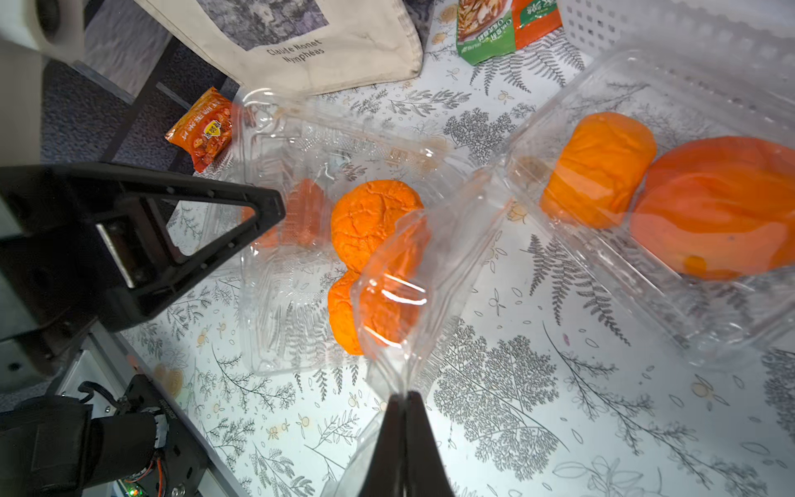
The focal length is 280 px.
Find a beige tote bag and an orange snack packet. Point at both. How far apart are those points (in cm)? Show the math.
Beige tote bag: at (313, 47), depth ≈ 37.6 cm
Orange snack packet: at (200, 131), depth ≈ 47.1 cm
Difference in the image plane ≈ 23.2 cm
Depth difference = 47.1 - 37.6 = 9.5 cm
Straight-line distance = √(difference in the image plane² + depth difference²) = √(23.2² + 9.5²) = 25.1 cm
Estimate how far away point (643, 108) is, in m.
0.236
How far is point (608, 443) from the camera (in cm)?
18.3
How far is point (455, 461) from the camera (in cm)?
21.4
